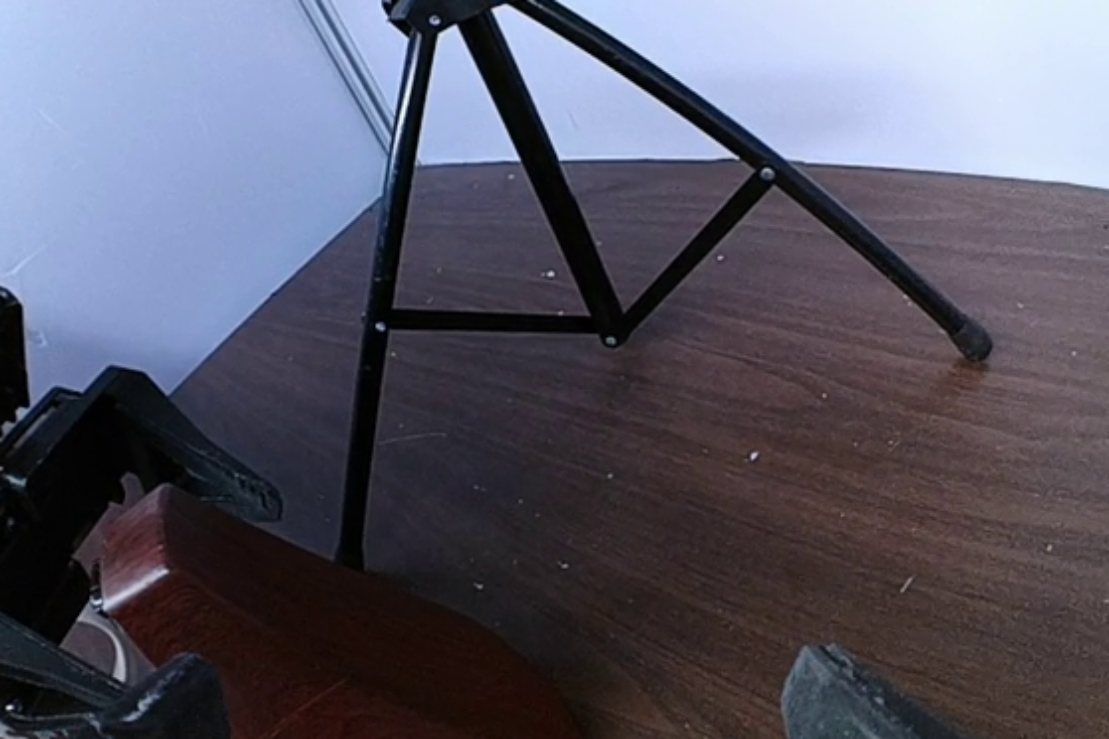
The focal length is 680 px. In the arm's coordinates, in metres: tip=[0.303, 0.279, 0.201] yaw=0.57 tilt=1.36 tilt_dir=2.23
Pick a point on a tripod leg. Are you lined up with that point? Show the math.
Tripod leg: at (547, 10)
Going straight down, the gripper lands: below the picture
Gap right in the picture ≈ 0.042 m
Gap up in the picture ≈ 0.270 m
Picture right, in the arm's axes = (cos(yaw), sin(yaw)) = (cos(0.57), sin(0.57)) = (0.842, 0.540)
Picture up, in the arm's axes = (-sin(yaw), cos(yaw)) = (-0.540, 0.842)
Move = gap right × picture right + gap up × picture up = 0.042 × (0.842, 0.540) + 0.270 × (-0.540, 0.842) = (-0.110, 0.250) m
Target = tip + move = (0.303, 0.279) + (-0.110, 0.250) = (0.193, 0.529) m
Distance to move = √((-0.110)² + 0.250²) = 0.273 m
Lined up (within 0.02 m)? 0.273 ≥ 0.02, so no
